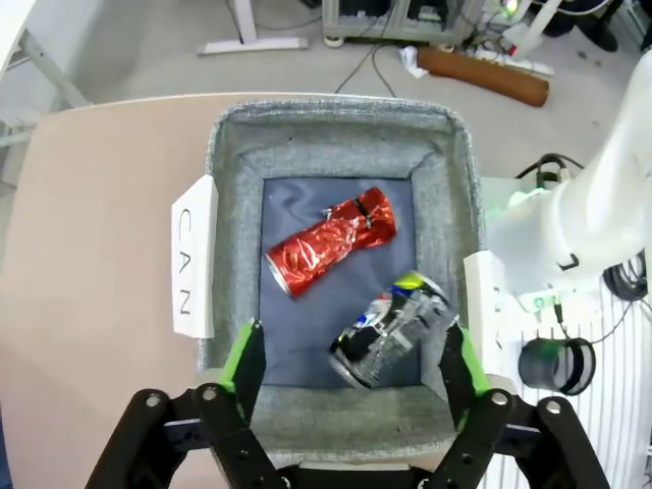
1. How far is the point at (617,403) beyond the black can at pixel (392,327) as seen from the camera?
16.0 centimeters
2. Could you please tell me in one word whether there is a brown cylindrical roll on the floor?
Yes
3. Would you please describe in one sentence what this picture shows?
A black gripper with green-edged fingers is positioned over a grey fabric basket that holds two crushed cans, with a tan table beneath and a white robot arm to the right.
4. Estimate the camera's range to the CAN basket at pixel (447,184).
34.9 centimeters
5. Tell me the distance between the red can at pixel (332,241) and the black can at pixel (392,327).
9.3 centimeters
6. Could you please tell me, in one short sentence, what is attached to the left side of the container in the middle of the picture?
It is a white label with black lettering.
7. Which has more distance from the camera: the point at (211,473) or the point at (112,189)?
the point at (112,189)
